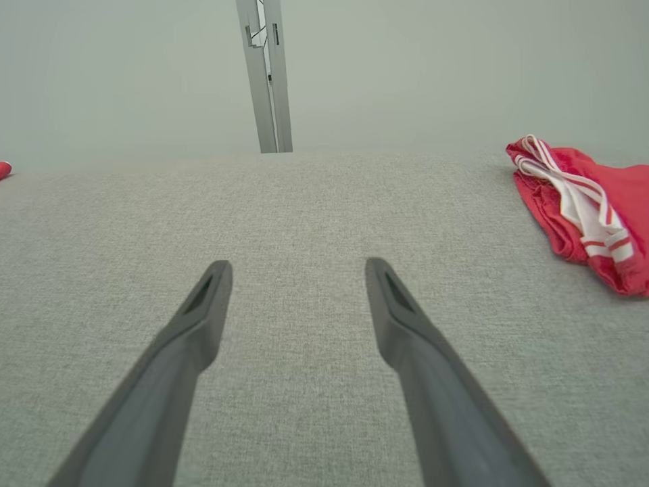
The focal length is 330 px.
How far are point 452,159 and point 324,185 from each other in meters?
0.16

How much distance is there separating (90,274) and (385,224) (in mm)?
245

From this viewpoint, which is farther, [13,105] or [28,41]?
[13,105]

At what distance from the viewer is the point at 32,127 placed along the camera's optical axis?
0.74m

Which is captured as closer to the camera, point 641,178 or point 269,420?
point 269,420

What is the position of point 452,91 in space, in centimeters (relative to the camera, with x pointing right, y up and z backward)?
(24.7, 29.5, -67.4)

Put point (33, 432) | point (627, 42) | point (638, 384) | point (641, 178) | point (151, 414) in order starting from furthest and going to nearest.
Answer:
point (627, 42) → point (641, 178) → point (638, 384) → point (33, 432) → point (151, 414)

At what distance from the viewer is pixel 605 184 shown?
286 millimetres

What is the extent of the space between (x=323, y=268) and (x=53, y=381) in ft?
0.61

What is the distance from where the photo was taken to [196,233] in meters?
0.28

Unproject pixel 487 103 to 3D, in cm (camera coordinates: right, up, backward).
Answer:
(31.8, 27.4, -68.6)

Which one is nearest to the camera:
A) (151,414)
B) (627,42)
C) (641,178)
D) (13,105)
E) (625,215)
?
(151,414)

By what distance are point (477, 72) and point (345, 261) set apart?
0.59 meters

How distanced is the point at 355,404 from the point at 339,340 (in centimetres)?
3.7

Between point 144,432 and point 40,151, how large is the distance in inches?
41.70

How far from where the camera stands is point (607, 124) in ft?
2.29

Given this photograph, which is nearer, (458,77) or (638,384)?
(638,384)

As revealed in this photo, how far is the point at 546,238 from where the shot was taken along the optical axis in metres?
0.28

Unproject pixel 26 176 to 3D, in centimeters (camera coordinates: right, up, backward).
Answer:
(-44.8, 10.2, -44.1)

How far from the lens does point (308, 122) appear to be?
72.0cm

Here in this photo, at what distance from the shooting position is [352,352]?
7.71 inches

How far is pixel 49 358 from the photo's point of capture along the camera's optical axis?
191 mm

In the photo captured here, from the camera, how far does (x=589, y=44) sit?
2.040 feet
